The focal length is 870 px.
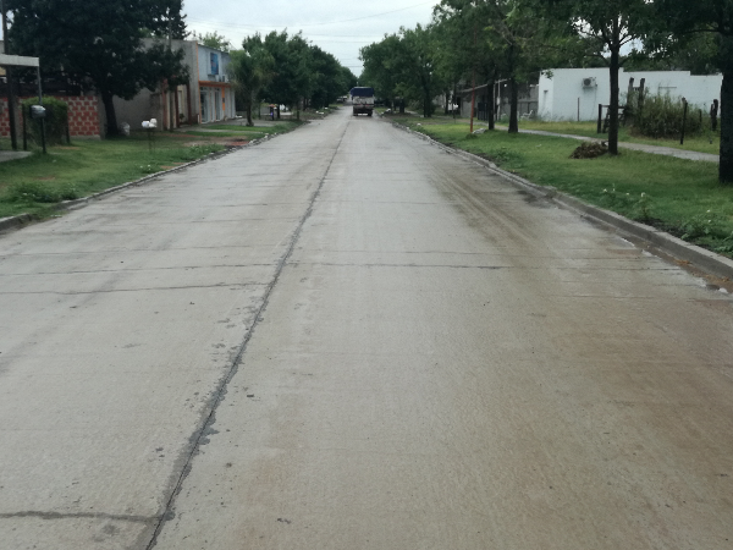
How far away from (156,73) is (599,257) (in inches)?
1217

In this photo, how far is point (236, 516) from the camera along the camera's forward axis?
401 centimetres

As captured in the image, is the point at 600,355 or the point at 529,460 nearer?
the point at 529,460

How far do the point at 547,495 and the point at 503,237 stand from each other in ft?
25.7

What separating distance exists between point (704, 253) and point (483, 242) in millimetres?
2737

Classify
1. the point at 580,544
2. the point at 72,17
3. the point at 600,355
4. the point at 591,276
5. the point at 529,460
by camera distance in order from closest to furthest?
the point at 580,544, the point at 529,460, the point at 600,355, the point at 591,276, the point at 72,17

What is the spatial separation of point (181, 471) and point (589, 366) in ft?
10.3

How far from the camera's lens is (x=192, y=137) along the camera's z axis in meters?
41.5

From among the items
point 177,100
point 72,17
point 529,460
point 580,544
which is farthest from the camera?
point 177,100

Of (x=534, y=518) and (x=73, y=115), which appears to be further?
(x=73, y=115)

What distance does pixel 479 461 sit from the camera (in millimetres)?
4640

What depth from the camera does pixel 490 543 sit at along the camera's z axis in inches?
150

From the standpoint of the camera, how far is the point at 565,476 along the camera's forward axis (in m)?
4.48

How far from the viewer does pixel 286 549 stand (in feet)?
12.3

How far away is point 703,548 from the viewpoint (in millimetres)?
3802

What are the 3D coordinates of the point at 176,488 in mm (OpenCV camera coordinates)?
(-936, 1050, 4282)

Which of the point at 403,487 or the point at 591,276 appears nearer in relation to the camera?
the point at 403,487

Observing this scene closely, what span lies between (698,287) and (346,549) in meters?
6.28

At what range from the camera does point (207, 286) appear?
8.73 metres

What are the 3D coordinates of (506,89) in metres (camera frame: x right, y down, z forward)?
(10.69, -14.16, 66.94)

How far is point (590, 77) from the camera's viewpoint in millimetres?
56094

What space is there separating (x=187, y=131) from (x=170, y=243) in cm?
3696

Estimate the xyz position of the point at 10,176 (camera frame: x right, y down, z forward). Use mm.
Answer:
(-8296, -2291, 20191)
